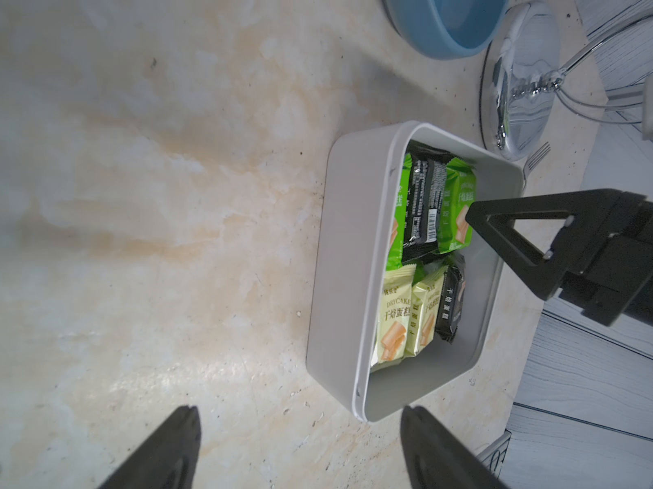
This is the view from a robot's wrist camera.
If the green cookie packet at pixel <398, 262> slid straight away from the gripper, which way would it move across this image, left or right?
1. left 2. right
2
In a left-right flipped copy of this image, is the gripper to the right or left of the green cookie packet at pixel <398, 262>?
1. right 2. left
1
